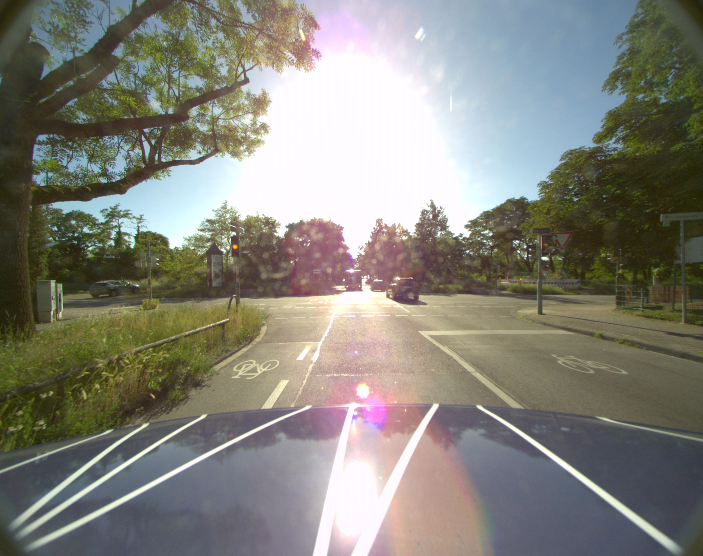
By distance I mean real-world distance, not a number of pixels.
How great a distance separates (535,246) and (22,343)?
14.2 m

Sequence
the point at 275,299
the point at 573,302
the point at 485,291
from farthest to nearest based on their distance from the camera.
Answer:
the point at 485,291 → the point at 275,299 → the point at 573,302

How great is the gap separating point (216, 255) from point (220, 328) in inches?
934

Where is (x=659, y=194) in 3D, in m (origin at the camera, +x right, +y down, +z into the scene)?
(9.98, -2.78, 8.02)

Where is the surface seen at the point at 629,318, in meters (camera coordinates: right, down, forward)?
(8.43, 1.14, 7.53)

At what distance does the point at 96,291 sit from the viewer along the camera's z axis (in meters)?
23.8

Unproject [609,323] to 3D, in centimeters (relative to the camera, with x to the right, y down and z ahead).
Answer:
(724, 120, 696)

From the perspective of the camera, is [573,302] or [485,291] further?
[485,291]

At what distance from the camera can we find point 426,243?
4649 cm

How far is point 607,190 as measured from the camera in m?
9.01

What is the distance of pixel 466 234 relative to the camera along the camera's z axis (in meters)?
50.6

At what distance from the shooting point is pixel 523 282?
26.0m

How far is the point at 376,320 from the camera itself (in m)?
8.37

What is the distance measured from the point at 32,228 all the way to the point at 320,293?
1846 inches

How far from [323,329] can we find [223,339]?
330 centimetres

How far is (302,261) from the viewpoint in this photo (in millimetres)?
38726

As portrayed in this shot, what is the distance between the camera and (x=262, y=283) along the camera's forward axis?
113 feet

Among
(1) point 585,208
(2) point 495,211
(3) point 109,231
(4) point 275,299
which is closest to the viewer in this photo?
(1) point 585,208

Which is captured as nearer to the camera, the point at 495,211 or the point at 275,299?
the point at 275,299

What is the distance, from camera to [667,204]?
7947 millimetres

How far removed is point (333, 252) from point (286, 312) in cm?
2975

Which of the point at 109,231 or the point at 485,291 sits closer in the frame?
the point at 485,291

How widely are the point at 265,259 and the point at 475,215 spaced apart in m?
38.5
